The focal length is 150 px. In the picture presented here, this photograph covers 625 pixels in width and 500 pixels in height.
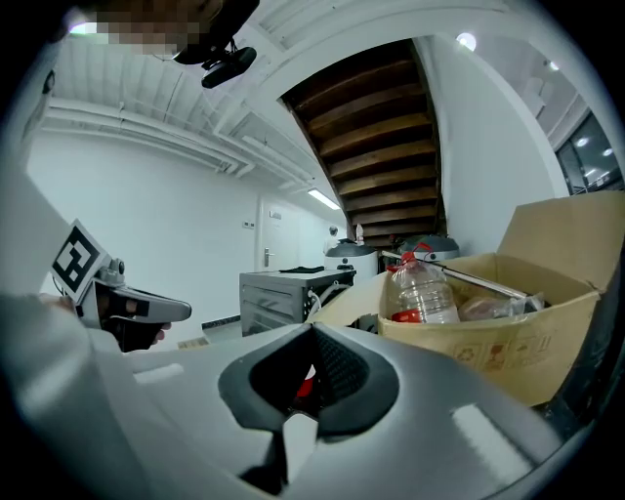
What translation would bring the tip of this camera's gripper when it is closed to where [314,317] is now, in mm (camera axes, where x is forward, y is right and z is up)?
(355, 14, -179)

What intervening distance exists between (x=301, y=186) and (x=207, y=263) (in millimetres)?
2171

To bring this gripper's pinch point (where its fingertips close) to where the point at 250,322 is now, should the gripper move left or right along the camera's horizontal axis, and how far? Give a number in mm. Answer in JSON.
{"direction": "left", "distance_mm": 351}

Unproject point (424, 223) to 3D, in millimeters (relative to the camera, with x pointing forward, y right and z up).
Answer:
(1818, 1614, 361)

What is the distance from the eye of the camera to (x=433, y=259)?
3.127 ft

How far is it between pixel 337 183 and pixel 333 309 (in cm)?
173.5

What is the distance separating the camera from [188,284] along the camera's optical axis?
1.492 m

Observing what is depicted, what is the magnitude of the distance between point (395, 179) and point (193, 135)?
90.49 inches

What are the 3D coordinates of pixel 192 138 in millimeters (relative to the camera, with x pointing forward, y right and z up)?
(1103, -1300, 1194)

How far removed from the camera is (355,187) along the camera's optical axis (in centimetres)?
172.4

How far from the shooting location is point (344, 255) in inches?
53.59

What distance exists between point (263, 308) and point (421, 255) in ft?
3.889

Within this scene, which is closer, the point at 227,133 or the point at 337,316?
the point at 337,316

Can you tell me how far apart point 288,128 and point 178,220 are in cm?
170.0

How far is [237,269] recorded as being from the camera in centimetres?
209.6

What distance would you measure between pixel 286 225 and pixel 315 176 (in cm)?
117.1

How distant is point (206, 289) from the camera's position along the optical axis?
1.678 meters

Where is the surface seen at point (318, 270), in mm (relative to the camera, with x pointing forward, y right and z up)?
(1119, 47, -176)

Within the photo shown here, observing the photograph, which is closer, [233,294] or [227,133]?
[227,133]

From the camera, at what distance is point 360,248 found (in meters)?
1.350

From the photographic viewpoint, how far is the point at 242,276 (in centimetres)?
82.1

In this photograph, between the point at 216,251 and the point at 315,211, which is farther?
the point at 315,211

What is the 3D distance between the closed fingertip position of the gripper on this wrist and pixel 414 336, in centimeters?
25.5

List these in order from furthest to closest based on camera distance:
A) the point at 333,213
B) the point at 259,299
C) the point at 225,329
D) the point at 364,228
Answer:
1. the point at 333,213
2. the point at 364,228
3. the point at 225,329
4. the point at 259,299

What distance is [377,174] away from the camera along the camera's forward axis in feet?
5.148

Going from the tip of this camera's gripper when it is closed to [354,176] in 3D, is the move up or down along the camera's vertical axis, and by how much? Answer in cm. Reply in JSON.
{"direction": "up", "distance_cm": 94.4}

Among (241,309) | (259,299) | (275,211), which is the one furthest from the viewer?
(275,211)
